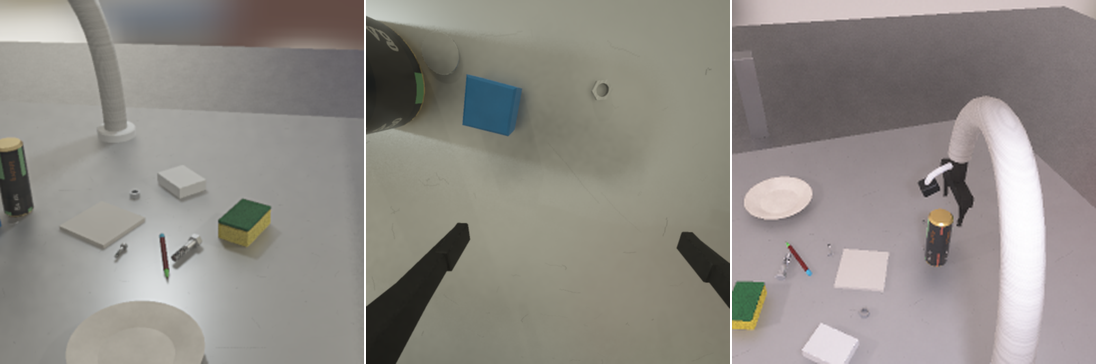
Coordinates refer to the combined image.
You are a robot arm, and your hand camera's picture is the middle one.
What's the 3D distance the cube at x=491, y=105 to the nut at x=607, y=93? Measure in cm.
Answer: 6 cm
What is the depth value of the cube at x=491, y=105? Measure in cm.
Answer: 10 cm
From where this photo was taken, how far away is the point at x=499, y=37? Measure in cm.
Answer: 11 cm
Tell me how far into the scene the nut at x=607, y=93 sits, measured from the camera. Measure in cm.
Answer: 11 cm
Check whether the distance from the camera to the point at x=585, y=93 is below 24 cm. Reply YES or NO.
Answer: YES
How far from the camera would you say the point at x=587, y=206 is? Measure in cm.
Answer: 15 cm
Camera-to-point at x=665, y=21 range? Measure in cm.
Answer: 10 cm
